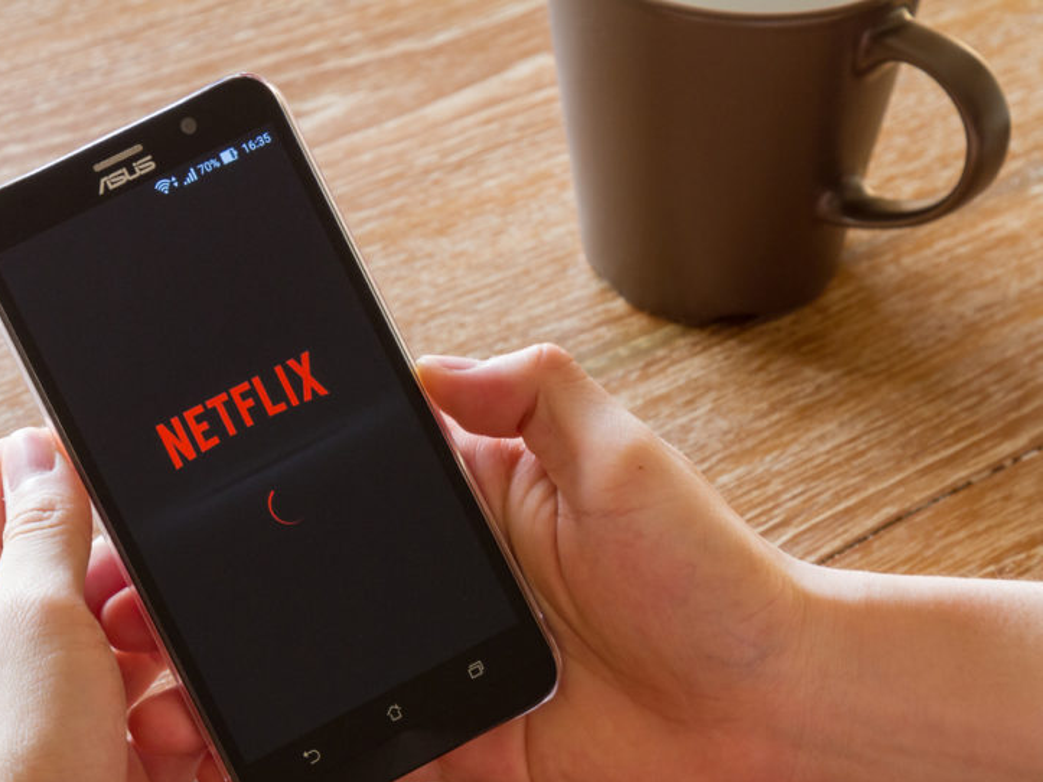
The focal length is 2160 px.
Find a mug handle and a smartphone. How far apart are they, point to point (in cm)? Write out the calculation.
Mug handle: pixel (970, 108), depth ≈ 50.3 cm
Smartphone: pixel (257, 453), depth ≈ 49.6 cm
Gap across the image ≈ 18.5 cm
Depth gap = 50.3 − 49.6 = 0.7 cm
Distance = √(gap across the image² + depth gap²) = √(18.5² + 0.7²) = 18.5 cm
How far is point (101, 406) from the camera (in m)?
0.493
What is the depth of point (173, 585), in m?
0.492
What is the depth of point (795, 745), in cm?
47.9
